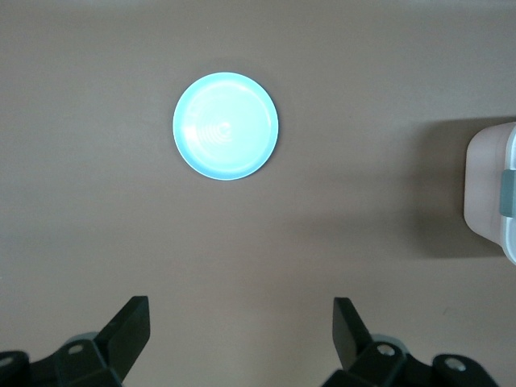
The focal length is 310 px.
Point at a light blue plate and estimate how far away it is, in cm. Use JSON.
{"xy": [224, 125], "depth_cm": 55.7}
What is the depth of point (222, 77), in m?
0.538
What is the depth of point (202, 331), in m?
0.622
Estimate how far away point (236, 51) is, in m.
0.544
